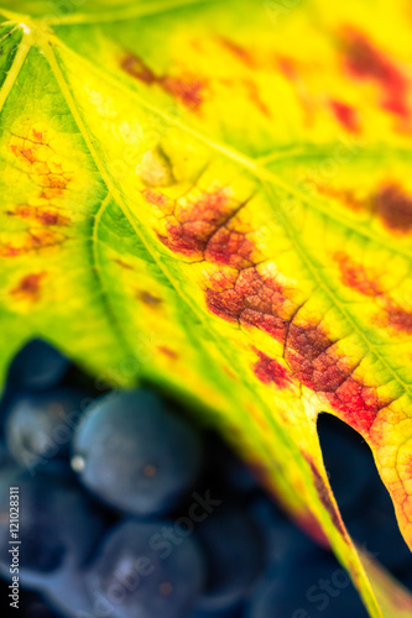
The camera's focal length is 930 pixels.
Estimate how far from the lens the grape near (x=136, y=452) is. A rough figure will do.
The grape near (x=136, y=452) sits about 0.10 meters away.
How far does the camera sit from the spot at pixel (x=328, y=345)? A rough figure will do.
0.07 meters from the camera.
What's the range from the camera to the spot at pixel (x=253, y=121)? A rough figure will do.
0.06 meters or so.
